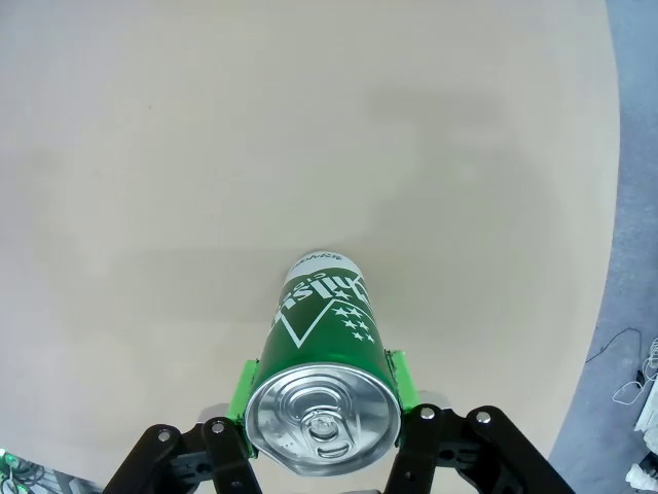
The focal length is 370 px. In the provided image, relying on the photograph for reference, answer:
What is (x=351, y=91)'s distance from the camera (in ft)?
0.689

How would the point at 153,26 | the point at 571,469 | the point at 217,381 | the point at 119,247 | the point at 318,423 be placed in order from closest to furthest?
the point at 318,423
the point at 153,26
the point at 119,247
the point at 217,381
the point at 571,469

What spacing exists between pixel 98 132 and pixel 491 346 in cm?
33.0

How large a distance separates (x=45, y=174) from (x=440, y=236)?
29.7cm

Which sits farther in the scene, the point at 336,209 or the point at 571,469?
the point at 571,469

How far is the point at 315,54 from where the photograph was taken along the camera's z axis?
0.667 ft

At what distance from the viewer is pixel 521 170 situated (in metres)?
0.223

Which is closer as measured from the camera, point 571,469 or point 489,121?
point 489,121

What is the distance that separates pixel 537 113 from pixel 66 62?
0.340 meters

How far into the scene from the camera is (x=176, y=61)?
20.2 cm

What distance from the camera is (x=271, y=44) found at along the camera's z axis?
201 millimetres

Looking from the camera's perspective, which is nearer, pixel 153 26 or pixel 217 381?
pixel 153 26

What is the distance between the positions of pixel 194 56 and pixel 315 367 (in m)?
0.202

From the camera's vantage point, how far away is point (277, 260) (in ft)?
0.790

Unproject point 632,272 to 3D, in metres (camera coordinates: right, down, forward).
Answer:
(1.229, 0.072, 1.161)

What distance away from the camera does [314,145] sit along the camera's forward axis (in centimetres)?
22.0

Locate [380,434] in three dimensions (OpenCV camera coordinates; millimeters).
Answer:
(18, 67, 125)

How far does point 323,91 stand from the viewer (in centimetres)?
21.0

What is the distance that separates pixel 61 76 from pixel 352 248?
254 mm

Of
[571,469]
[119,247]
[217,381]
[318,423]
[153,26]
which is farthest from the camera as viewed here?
[571,469]

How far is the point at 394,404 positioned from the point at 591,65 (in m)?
0.267

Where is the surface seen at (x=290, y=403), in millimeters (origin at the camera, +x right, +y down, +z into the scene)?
(-15, 51, 120)

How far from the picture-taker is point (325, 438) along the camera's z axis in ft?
0.401
